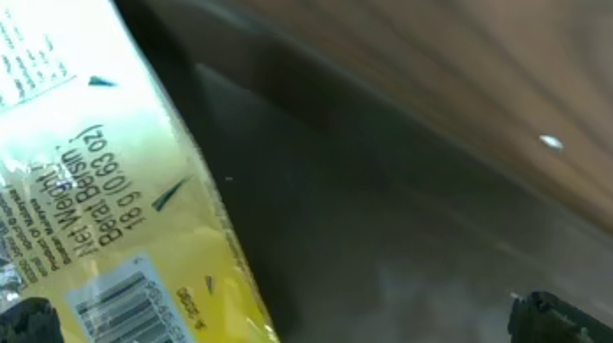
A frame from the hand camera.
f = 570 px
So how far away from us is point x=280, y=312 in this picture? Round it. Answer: Close to 15 cm.
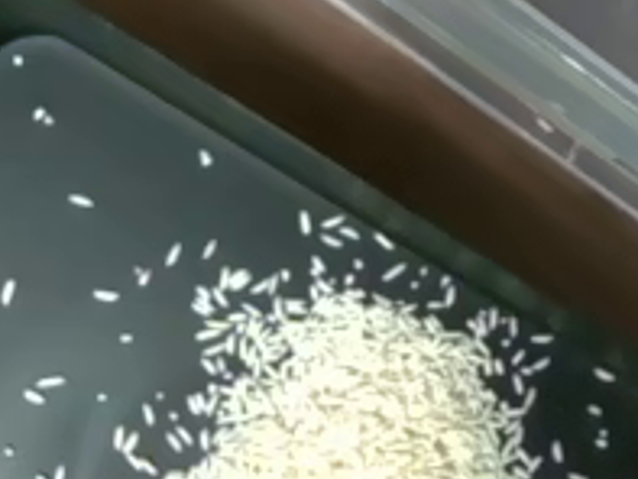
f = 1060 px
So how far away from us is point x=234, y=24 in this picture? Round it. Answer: Close to 30 cm.
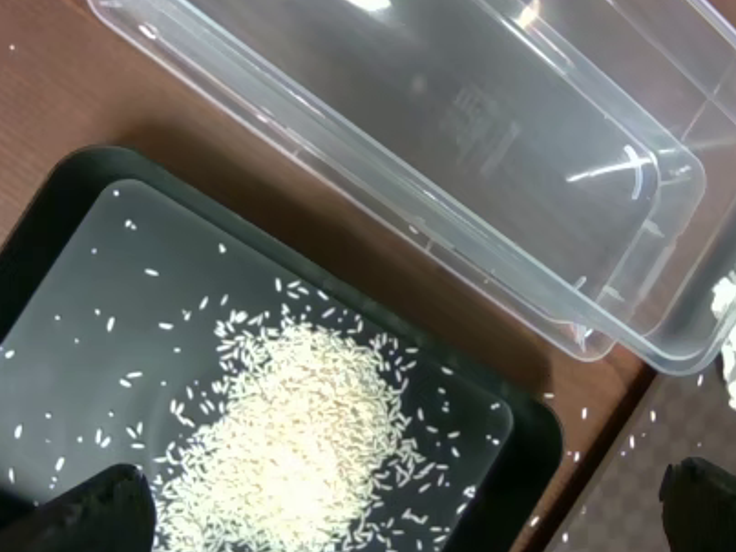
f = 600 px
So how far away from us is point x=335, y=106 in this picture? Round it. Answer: Close to 30 cm.
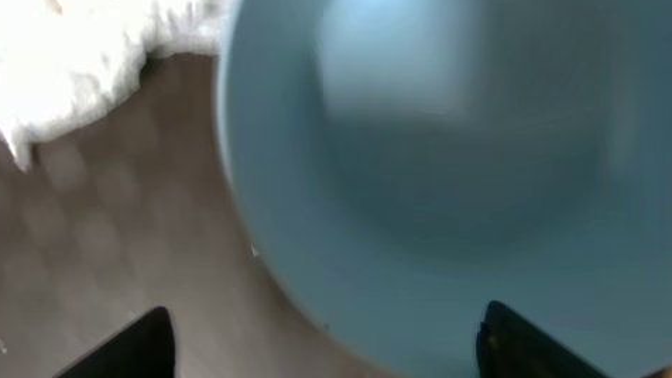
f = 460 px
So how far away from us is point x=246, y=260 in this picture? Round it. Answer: Close to 14 cm.
